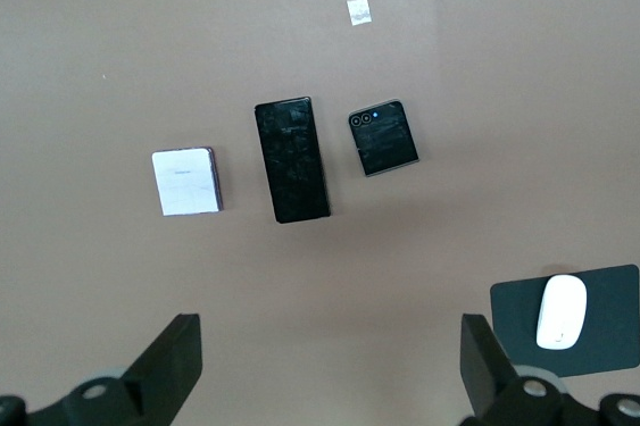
alignment offset from the gripper's centerline to the small black phone seen at 380,127 = Right 36 mm and up 66 mm
the small black phone seen at 380,127 forward distance from tips along the approach axis = 401 mm
side shift to align with the long slim black phone seen at 285,124 = Left 83 mm
tool tip to the long slim black phone seen at 285,124 along axis = 397 mm
